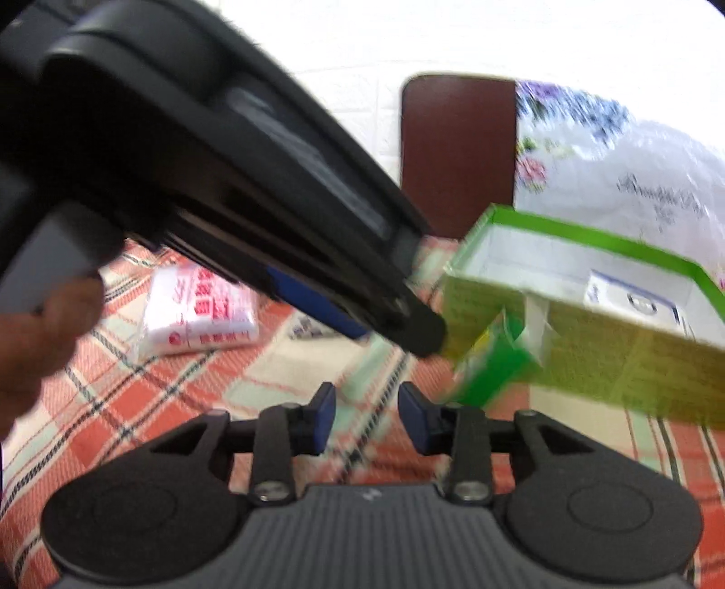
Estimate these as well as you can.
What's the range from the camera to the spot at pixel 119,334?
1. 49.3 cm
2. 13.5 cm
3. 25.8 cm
3. 25.8 cm

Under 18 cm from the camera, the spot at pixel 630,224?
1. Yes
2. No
2. No

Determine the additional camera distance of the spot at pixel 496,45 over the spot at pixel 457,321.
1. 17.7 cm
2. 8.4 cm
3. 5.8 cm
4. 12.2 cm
4. 12.2 cm

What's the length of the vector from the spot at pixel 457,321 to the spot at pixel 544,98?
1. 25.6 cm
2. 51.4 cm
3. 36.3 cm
3. 36.3 cm

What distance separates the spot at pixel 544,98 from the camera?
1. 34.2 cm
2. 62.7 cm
1. 34.2 cm

